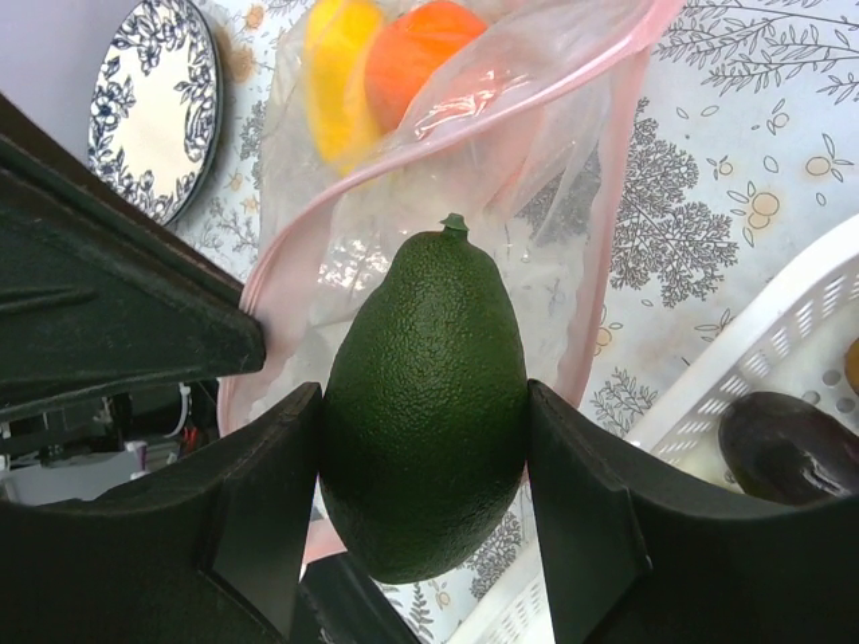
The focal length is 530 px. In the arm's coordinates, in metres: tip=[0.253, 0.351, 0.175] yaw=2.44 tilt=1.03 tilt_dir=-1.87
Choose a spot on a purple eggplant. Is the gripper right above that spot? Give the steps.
Purple eggplant: pixel (788, 452)
Going straight down, the gripper lands at: (425, 395)
Gap right in the picture ≈ 0.087 m
Gap up in the picture ≈ -0.026 m
Picture right, in the arm's axes = (cos(yaw), sin(yaw)) = (cos(2.44), sin(2.44)) = (-0.764, 0.645)
Picture up, in the arm's axes = (-sin(yaw), cos(yaw)) = (-0.645, -0.764)
Move = gap right × picture right + gap up × picture up = 0.087 × (-0.764, 0.645) + (-0.026) × (-0.645, -0.764) = (-0.050, 0.076) m
New position = tip + move = (0.253, 0.351) + (-0.050, 0.076) = (0.203, 0.427) m
Length of the move = √((-0.050)² + 0.076²) = 0.091 m
Lined up (within 0.02 m)? 0.091 ≥ 0.02, so no
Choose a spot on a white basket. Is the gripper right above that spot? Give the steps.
White basket: pixel (768, 342)
Going straight down, the gripper lands at: (425, 395)
Gap right in the picture ≈ 0.081 m
Gap up in the picture ≈ 0.015 m
Picture right, in the arm's axes = (cos(yaw), sin(yaw)) = (cos(2.44), sin(2.44)) = (-0.764, 0.645)
Picture up, in the arm's axes = (-sin(yaw), cos(yaw)) = (-0.645, -0.764)
Move = gap right × picture right + gap up × picture up = 0.081 × (-0.764, 0.645) + 0.015 × (-0.645, -0.764) = (-0.072, 0.041) m
New position = tip + move = (0.253, 0.351) + (-0.072, 0.041) = (0.181, 0.392) m
Length of the move = √((-0.072)² + 0.041²) = 0.083 m
Lined up (within 0.02 m)? 0.083 ≥ 0.02, so no
